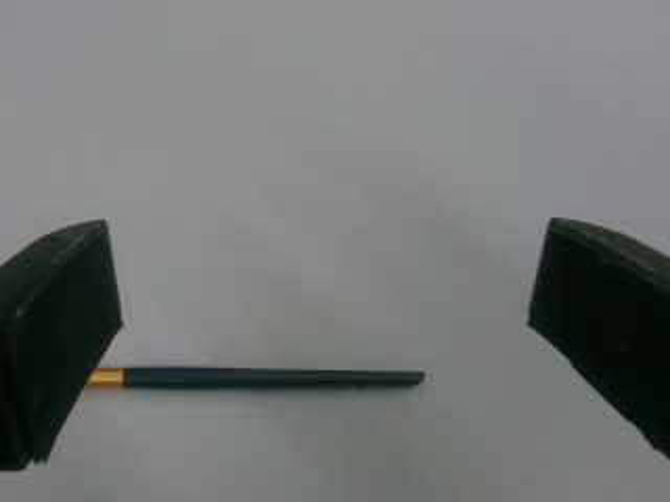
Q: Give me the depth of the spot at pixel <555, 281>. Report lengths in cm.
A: 9.1 cm.
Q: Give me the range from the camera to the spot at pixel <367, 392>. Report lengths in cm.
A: 17.0 cm.
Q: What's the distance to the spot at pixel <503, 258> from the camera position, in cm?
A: 20.6 cm.
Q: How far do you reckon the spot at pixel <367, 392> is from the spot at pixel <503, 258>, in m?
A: 0.086 m.
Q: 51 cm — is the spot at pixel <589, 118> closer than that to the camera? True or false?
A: True.
